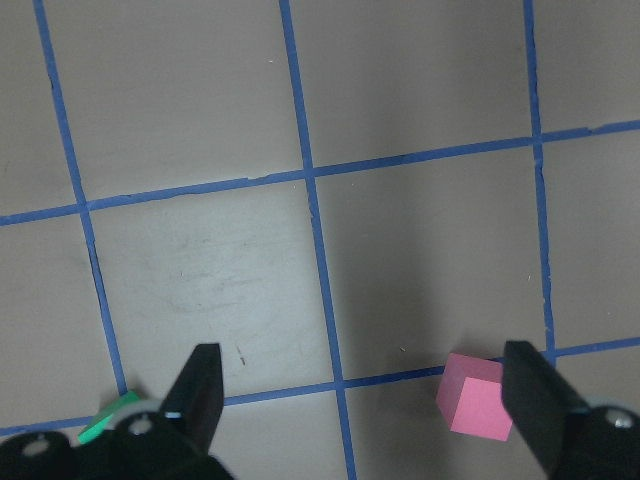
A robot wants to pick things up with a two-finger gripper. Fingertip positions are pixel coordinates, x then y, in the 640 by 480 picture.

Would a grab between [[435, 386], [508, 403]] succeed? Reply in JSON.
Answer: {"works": true}

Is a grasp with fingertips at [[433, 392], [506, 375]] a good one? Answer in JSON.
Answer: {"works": true}

